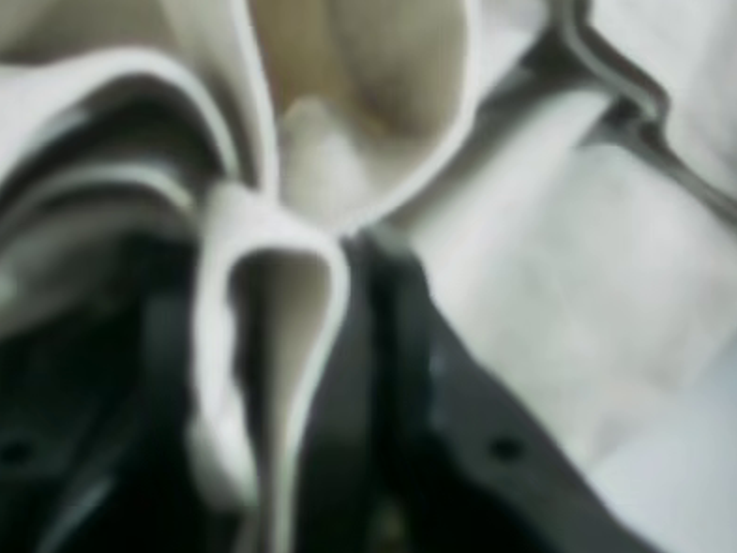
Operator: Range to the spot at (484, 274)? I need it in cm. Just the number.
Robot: 22
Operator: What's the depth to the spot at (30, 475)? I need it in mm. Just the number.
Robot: 81
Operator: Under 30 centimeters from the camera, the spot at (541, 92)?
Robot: Yes
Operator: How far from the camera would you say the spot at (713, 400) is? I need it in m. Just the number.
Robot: 0.25
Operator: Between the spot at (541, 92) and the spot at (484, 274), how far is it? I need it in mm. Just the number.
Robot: 42
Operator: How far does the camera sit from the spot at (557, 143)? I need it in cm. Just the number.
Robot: 23
